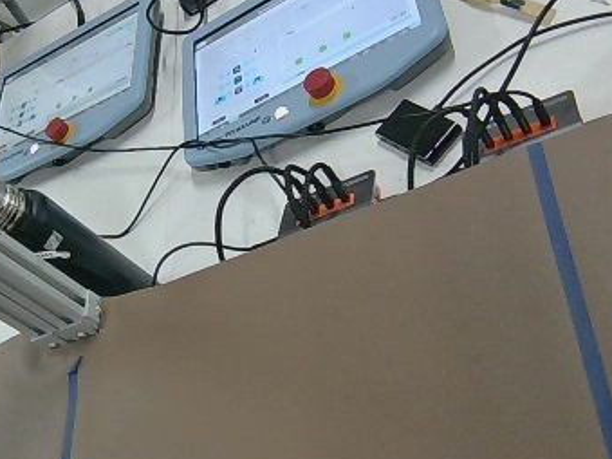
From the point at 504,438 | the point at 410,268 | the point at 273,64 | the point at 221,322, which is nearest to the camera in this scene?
the point at 504,438

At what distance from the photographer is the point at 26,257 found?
630 millimetres

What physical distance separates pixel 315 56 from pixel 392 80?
10.4cm

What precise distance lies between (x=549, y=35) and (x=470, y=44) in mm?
73

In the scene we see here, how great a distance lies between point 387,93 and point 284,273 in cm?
26.5

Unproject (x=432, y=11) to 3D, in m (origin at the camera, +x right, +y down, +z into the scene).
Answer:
(0.116, -0.203, 0.803)

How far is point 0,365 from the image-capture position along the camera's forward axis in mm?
743

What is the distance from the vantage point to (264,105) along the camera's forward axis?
86.2 centimetres

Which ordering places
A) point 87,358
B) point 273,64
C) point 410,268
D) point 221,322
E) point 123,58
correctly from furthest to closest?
point 123,58 > point 273,64 > point 87,358 > point 221,322 > point 410,268

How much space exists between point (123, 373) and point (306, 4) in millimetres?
462

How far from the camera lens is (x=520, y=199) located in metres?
0.56

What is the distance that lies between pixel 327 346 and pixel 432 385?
0.08m

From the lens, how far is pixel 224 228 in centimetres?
84.1

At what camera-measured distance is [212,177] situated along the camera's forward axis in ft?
2.92

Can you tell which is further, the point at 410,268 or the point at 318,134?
the point at 318,134

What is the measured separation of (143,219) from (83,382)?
0.901 ft

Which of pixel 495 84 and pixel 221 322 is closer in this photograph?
pixel 221 322

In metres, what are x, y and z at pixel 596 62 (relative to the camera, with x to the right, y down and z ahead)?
(0.237, -0.137, 0.721)

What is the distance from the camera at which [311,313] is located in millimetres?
598

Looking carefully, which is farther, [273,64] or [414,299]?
[273,64]

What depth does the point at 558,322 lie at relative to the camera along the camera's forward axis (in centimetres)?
50.7

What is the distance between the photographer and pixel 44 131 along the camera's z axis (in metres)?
1.07

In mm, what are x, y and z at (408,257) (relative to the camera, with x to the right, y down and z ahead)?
(70, 19, 582)
